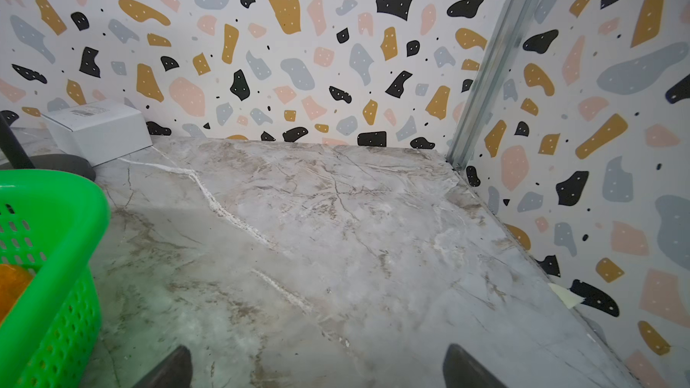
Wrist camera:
**Can you confirm the green basket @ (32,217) lies to the right of the end effector? Reply YES or NO.**
NO.

**With 0.2 m more along my pointing direction, would I still be short of the green basket? Reply YES or NO.**
NO.

